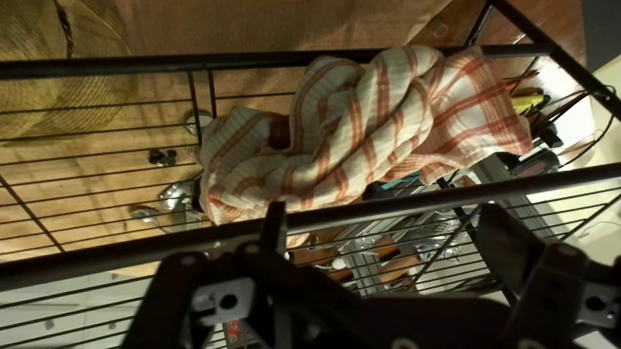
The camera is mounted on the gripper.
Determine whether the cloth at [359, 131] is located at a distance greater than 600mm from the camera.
no
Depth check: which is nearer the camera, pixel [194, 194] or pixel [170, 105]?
pixel [170, 105]
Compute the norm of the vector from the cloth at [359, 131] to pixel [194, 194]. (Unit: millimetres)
462
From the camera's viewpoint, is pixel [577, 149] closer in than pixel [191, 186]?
no
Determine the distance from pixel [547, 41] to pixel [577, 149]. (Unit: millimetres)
712
